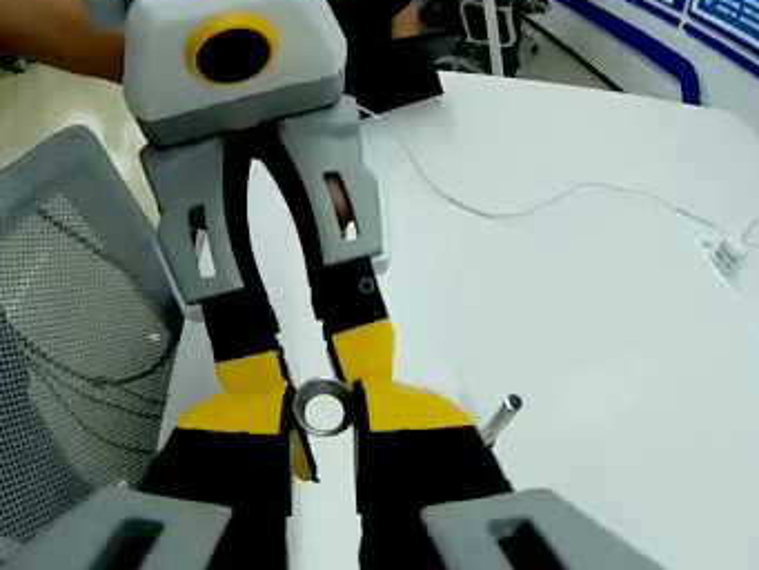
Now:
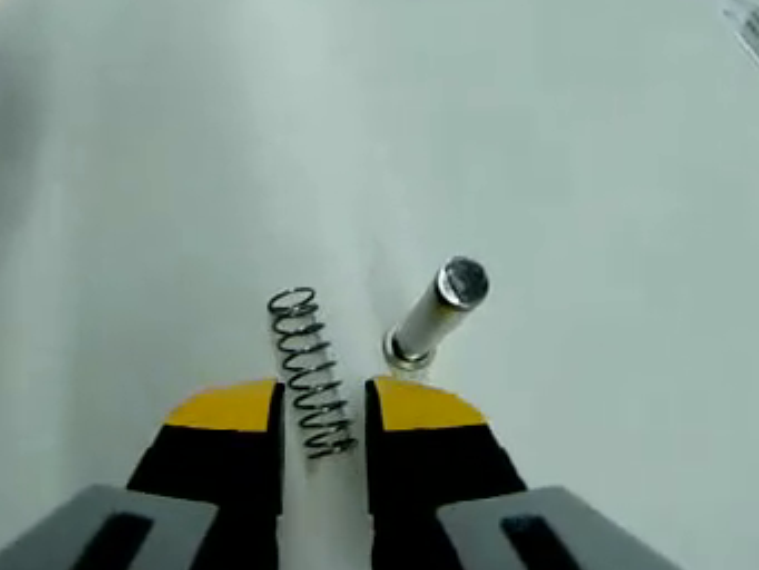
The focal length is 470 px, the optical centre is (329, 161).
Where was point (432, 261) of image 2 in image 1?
[494, 407]
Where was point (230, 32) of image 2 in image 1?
[389, 277]
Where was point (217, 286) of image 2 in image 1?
hidden
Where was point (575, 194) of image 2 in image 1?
[569, 378]
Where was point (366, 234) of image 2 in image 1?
[464, 393]
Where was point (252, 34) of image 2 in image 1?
[402, 281]
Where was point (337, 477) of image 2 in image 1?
hidden
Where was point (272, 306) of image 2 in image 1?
hidden
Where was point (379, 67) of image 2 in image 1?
[472, 308]
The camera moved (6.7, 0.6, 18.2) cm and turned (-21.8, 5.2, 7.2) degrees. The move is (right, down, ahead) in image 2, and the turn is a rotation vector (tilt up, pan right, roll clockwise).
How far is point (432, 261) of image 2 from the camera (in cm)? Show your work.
Match in image 1: (494, 407)
Lens distortion: too large to triangulate
Depth ≈ 15.7 cm
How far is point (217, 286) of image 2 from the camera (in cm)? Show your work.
Match in image 1: hidden, so can't triangulate
Depth ≈ 14.8 cm
